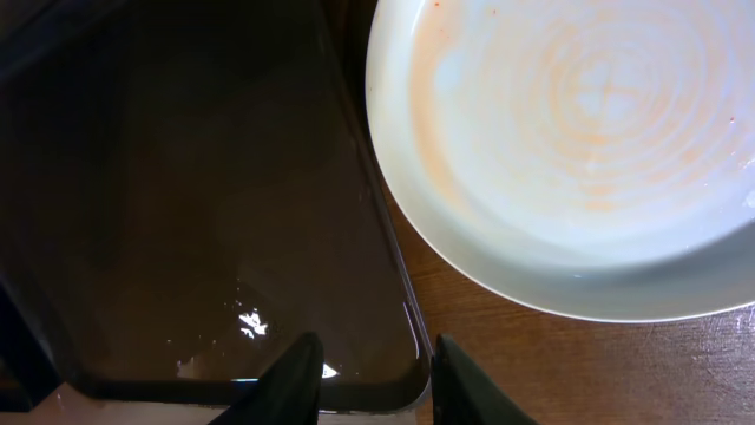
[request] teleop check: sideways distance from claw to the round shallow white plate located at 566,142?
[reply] 8.5cm to the right
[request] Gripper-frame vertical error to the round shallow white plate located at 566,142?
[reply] 2.9cm up
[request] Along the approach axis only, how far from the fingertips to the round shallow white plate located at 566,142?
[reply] 9.5cm
